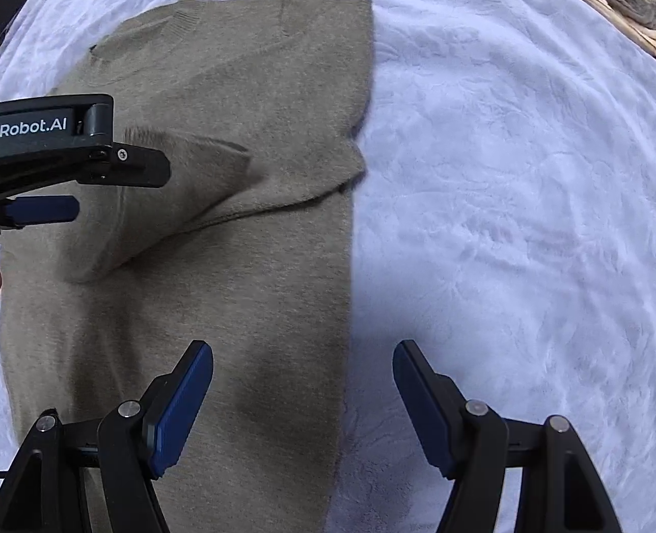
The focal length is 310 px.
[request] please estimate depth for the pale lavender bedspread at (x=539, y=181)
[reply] 17.7 centimeters
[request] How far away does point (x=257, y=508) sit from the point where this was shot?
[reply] 16.3 centimeters
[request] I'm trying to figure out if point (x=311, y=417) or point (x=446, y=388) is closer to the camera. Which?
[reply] point (x=446, y=388)
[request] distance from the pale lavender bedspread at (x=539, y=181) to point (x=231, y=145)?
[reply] 21.3 centimeters
